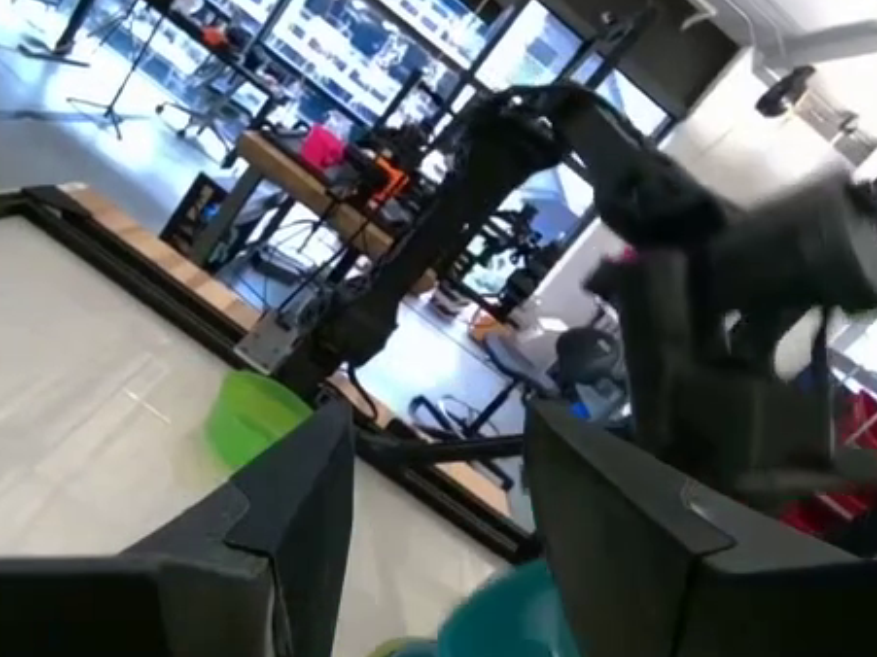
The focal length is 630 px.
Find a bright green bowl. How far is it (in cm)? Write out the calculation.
Pixel: (261, 411)
Endpoints: (211, 440), (283, 384)
Apparent size = sqrt((283 - 211)**2 + (440 - 384)**2) = 91 px
Physical size ~ 8.6 cm
Distance from the camera = focal length * physical size / apparent size = 630 * 8.6 / 91 = 59.5 cm
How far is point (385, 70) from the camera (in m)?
3.938
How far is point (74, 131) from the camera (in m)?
2.758
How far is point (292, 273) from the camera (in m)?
2.763
